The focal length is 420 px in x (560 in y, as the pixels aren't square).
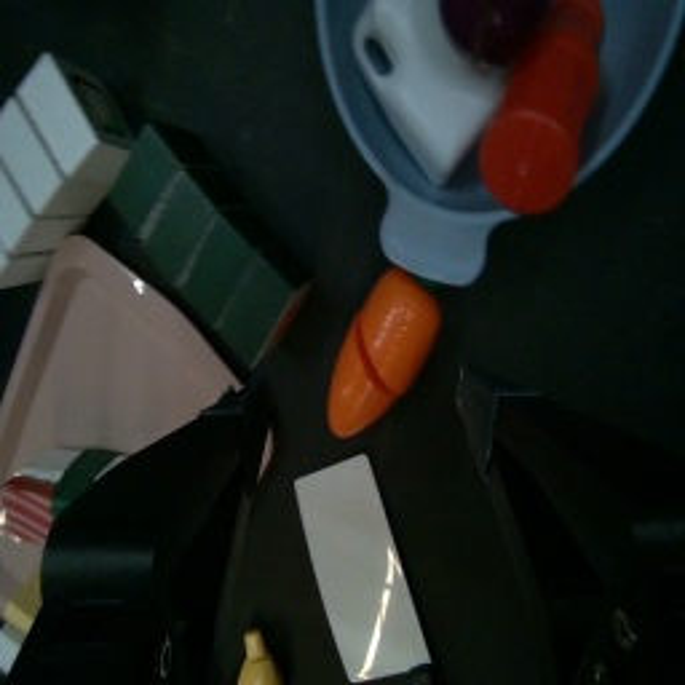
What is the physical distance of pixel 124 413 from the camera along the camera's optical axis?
257 millimetres

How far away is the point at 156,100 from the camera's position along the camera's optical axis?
0.229 m

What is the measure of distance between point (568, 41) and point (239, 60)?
155 millimetres

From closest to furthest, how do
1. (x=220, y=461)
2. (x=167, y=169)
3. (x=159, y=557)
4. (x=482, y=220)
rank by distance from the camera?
(x=159, y=557) < (x=220, y=461) < (x=482, y=220) < (x=167, y=169)

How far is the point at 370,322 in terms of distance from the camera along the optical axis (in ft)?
0.653

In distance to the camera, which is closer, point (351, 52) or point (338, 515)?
point (351, 52)

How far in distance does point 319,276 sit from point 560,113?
5.05 inches

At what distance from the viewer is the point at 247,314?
19.1 cm

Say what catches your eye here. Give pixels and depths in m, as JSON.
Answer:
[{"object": "blue bowl", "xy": [461, 202], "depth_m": 0.168}, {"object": "carrot", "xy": [381, 357], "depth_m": 0.195}, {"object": "white card", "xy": [357, 565], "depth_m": 0.245}]

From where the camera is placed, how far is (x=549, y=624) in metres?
0.098

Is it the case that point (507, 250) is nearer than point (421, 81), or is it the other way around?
point (421, 81)

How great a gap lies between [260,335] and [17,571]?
0.232 metres

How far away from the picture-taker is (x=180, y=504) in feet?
0.257

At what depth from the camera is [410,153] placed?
0.183 metres

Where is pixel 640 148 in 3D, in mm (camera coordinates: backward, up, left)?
(-189, 65, -135)

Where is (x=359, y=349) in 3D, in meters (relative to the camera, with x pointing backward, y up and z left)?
(-0.199, -0.003, -0.007)

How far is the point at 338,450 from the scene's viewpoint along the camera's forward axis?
0.784 ft

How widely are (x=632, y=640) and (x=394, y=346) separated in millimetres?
130
